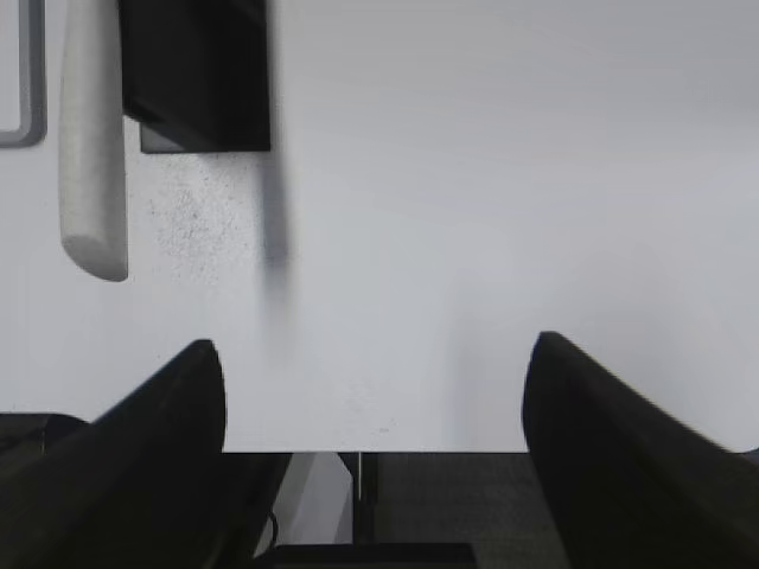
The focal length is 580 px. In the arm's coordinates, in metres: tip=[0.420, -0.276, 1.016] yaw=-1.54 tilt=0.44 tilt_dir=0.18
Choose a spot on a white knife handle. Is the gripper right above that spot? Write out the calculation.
White knife handle: at (90, 154)
Spot straight below the gripper: (396, 305)
Offset right in the image ~ -0.108 m
Offset up in the image ~ 0.065 m
Image right, in the arm's axes = (cos(yaw), sin(yaw)) = (cos(-1.54), sin(-1.54)) = (0.031, -1.000)
Image up, in the arm's axes = (-sin(yaw), cos(yaw)) = (1.000, 0.031)
Move = offset right * image right + offset up * image up = -0.108 * (0.031, -1.000) + 0.065 * (1.000, 0.031) = (0.062, 0.110) m
Target = tip + move = (0.420, -0.276) + (0.062, 0.110) = (0.482, -0.166) m
Distance to move = sqrt(0.062**2 + 0.110**2) = 0.126 m
Lined up (within 0.02 m)? 0.126 >= 0.02, so no
